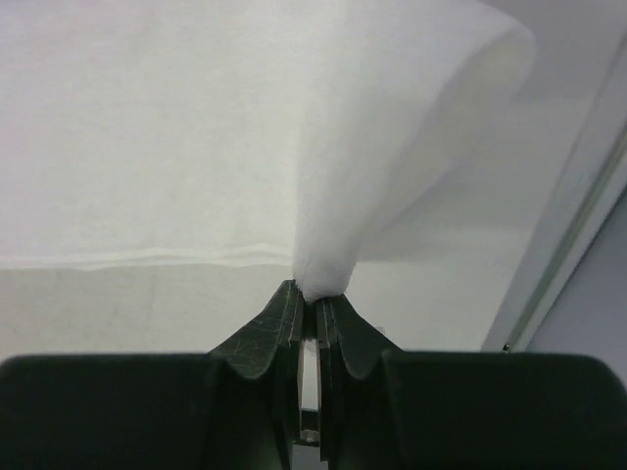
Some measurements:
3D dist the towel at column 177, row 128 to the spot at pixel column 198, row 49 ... 0.049 metres
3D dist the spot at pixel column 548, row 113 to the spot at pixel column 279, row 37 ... 0.141 metres
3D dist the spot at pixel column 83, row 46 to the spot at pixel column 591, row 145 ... 0.275 metres
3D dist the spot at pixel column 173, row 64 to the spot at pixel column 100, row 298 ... 0.237 metres
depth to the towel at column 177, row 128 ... 0.227 metres
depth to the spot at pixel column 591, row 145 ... 0.204 metres
